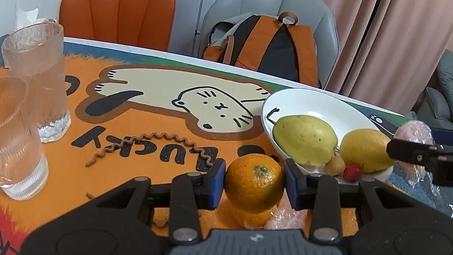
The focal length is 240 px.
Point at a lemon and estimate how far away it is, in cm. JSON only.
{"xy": [366, 150], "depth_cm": 28.1}
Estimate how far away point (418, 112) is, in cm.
178.3
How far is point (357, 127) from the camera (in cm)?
37.6
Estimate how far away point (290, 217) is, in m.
0.201
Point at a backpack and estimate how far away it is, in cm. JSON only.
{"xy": [268, 43], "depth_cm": 71.4}
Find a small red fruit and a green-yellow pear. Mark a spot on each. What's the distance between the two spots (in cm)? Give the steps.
Small red fruit: at (352, 172), depth ≈ 27.9 cm
Green-yellow pear: at (303, 139), depth ≈ 26.5 cm
Difference in the image plane ≈ 8.3 cm
Depth difference = 27.9 − 26.5 = 1.4 cm
Straight-line distance = √(difference in the image plane² + depth difference²) = √(8.3² + 1.4²) = 8.4 cm
